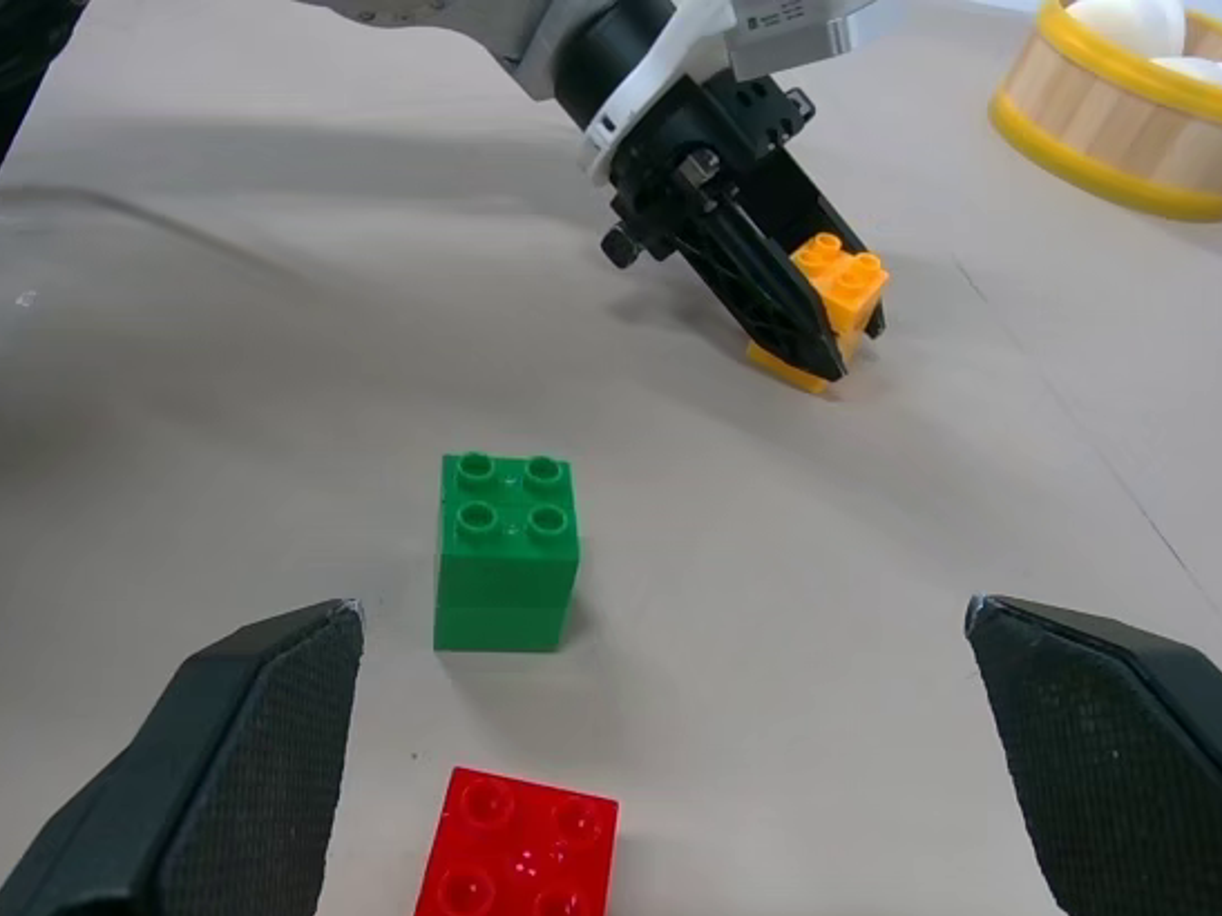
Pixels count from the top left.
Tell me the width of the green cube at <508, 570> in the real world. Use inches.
1.2 in.
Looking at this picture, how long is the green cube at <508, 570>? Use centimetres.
4.6 cm.
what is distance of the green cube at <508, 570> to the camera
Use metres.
0.195 m.
